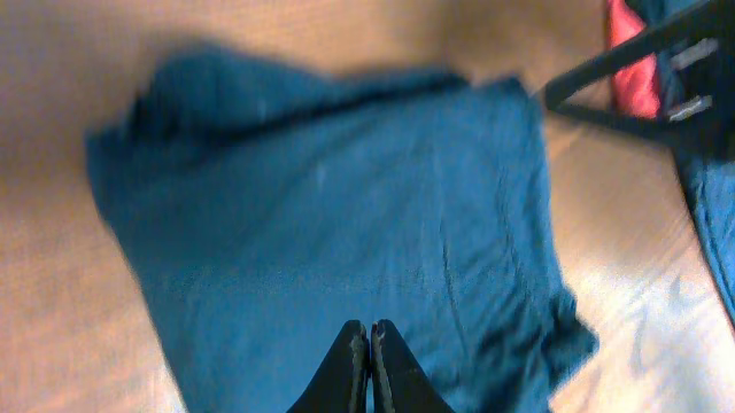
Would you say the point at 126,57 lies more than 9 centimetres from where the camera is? Yes
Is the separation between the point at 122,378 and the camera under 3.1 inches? No
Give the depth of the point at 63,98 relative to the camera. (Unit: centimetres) 18.9 centimetres or so.
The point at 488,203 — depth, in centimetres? 30.0 centimetres.
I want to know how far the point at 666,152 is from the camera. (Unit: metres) Maybe 0.160 metres.
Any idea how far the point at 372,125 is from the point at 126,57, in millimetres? That's roughly 150 millimetres.
